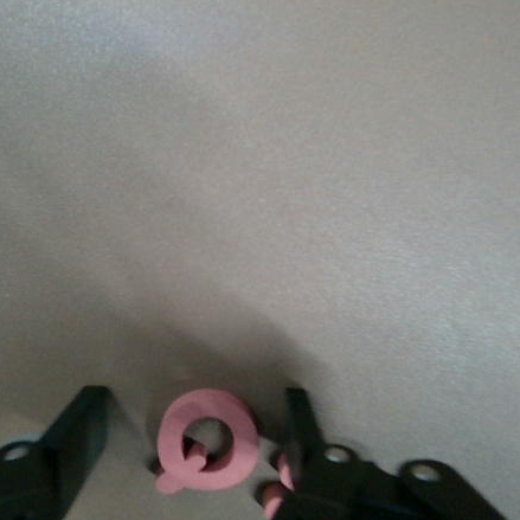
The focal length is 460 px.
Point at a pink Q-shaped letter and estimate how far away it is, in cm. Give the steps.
Location: (186, 470)
Endpoints: (158, 441), (258, 441)
Apparent size = 258 - 158 = 100 px
Physical size ~ 3.2 cm
Distance = focal length * physical size / apparent size = 460 * 3.2 / 100 = 14.7 cm
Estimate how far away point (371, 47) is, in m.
0.136
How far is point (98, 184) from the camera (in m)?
0.140
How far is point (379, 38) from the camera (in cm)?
13.5
